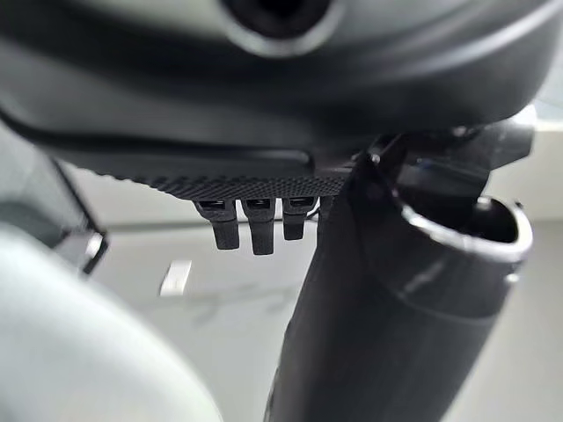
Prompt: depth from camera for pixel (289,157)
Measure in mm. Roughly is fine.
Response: 70 mm

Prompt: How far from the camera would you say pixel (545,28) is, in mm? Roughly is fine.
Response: 49 mm

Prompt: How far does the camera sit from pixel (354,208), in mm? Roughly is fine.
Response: 70 mm

